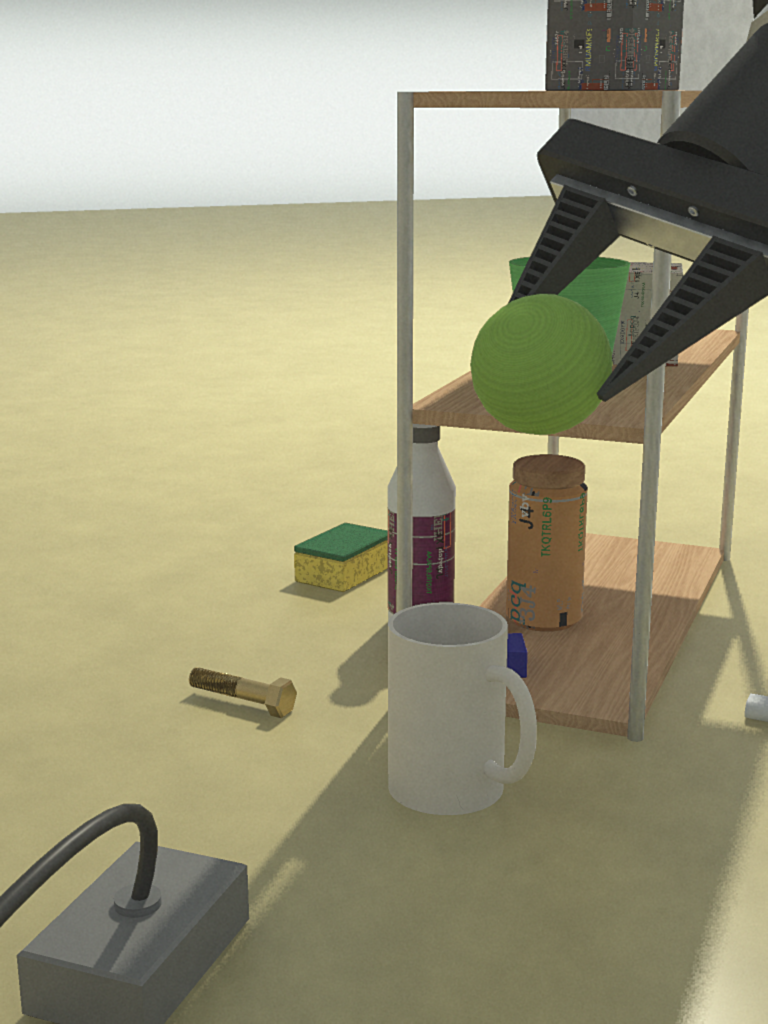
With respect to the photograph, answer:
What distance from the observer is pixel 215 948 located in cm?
71.9

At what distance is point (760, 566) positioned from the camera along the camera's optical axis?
1319mm

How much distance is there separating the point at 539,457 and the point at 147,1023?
1.997 feet

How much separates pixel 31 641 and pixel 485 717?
18.02 inches

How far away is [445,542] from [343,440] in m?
0.68

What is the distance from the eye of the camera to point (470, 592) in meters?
1.25

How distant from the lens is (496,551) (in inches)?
53.70

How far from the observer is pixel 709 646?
113.0 cm

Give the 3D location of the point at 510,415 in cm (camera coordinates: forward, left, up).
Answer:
(57.8, -5.3, 4.0)

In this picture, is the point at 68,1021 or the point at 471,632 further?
the point at 471,632

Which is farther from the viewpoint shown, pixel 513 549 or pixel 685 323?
pixel 513 549

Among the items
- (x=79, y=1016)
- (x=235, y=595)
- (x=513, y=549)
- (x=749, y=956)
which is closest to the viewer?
(x=79, y=1016)

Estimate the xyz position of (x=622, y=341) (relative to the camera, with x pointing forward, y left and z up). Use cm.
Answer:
(111.2, -19.3, 13.8)

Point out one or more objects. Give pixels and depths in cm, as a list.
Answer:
- bolt (248,690): 101.1 cm
- sponge (341,557): 124.2 cm

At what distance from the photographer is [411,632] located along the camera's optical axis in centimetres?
90.1

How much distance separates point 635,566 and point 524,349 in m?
0.76

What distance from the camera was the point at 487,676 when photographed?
0.85 meters

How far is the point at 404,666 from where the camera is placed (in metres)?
0.85
